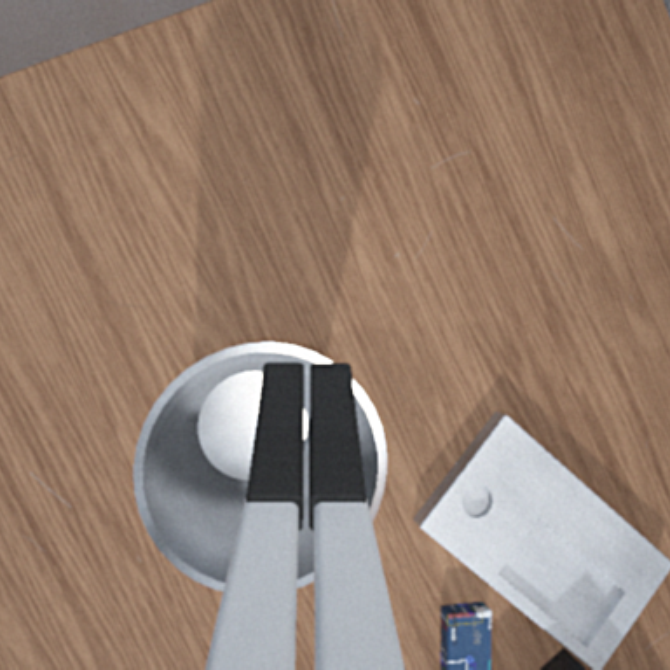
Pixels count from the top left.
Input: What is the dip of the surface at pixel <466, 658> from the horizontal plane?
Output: about 0 degrees
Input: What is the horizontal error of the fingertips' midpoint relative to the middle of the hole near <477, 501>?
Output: about 0.143 m
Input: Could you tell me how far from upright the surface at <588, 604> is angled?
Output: about 90 degrees
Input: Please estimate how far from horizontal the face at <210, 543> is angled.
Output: about 81 degrees
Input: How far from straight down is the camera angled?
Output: about 12 degrees
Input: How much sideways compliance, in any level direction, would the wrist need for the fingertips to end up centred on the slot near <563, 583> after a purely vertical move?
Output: about 0.214 m
